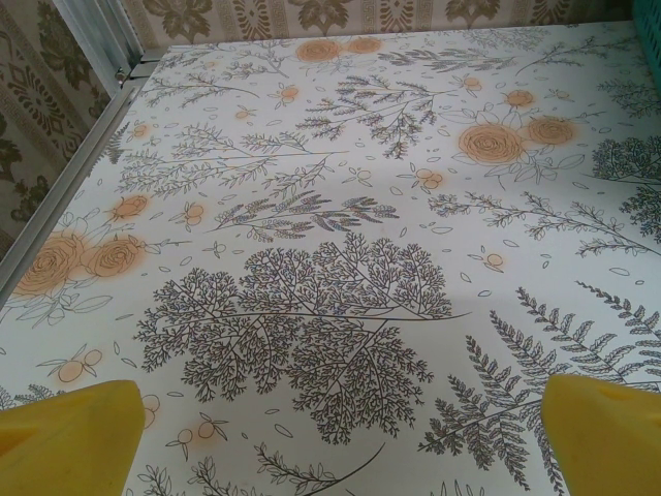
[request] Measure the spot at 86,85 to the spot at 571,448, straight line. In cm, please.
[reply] 47.1
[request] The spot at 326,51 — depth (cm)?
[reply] 35.0
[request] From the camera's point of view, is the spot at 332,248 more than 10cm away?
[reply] Yes.
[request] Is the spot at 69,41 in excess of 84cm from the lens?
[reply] No.
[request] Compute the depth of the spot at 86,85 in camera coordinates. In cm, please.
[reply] 39.1
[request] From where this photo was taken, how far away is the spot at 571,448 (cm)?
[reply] 8.3
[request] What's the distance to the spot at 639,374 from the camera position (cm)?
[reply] 16.7
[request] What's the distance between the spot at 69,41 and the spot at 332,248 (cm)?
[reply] 35.2
